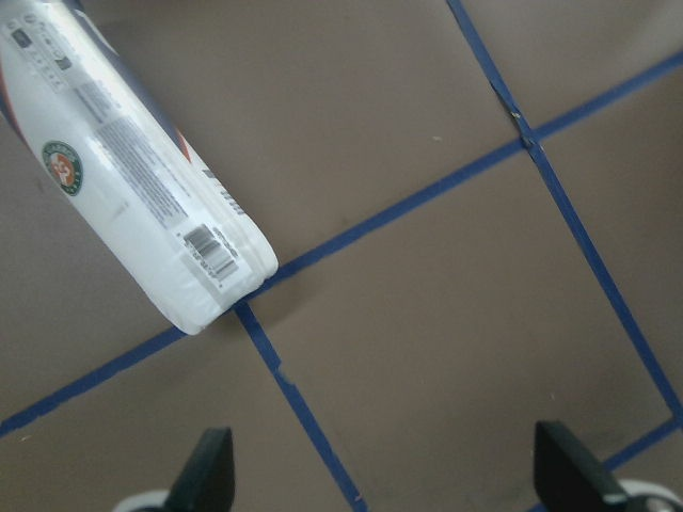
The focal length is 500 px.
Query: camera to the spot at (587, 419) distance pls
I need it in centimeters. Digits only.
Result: 36.3
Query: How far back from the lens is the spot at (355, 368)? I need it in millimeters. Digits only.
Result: 346
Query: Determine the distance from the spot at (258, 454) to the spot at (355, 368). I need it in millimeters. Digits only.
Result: 88
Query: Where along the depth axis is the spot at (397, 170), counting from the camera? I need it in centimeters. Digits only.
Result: 35.0
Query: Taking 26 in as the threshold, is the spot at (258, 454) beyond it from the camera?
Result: No.
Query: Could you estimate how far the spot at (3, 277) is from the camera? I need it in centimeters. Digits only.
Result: 32.2
